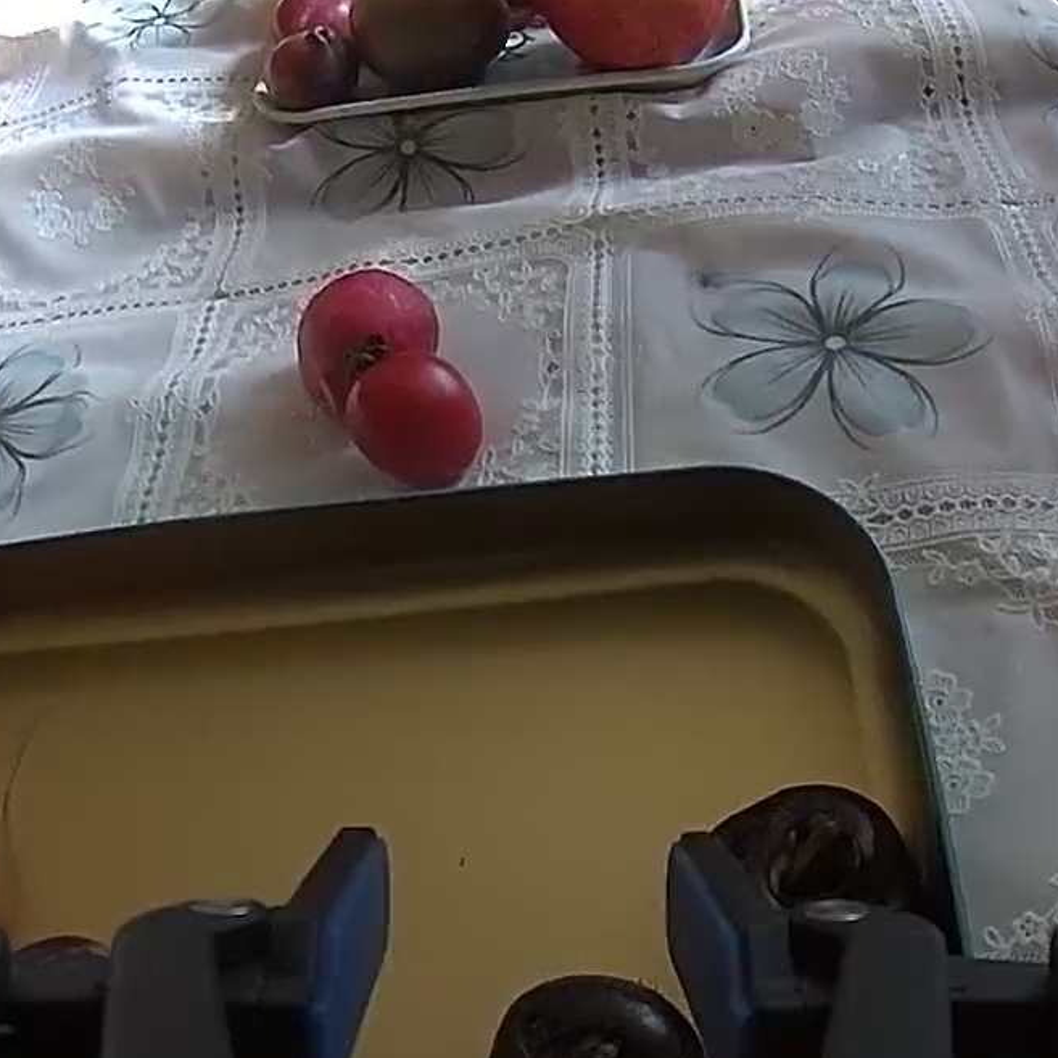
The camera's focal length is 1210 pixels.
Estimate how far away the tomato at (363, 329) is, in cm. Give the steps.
Real span ~ 4.1 cm
Edges: (301, 375), (419, 288)
Span in the image = sqrt((419 - 301)**2 + (375 - 288)**2) = 147 px
Depth = focal length * real span / span in the image = 1210 * 4.1 / 147 = 33.7 cm
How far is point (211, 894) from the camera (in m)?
0.26
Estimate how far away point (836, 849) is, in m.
0.21
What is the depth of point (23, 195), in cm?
43.0
